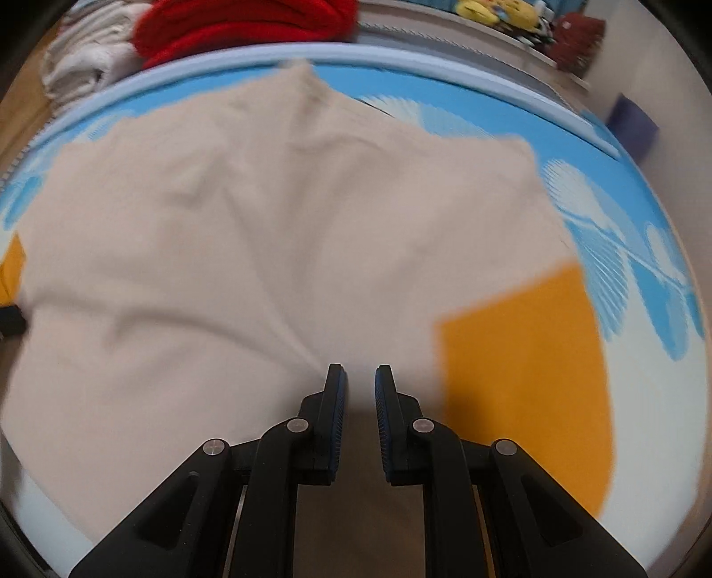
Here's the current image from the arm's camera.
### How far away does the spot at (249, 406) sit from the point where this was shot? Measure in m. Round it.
~0.13 m.

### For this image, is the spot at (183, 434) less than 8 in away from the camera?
Yes.

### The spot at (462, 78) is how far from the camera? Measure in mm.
~375 mm.

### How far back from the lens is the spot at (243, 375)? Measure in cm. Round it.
~13 cm.

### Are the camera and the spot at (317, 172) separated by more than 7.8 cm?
Yes.

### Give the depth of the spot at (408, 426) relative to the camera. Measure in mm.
~79 mm.

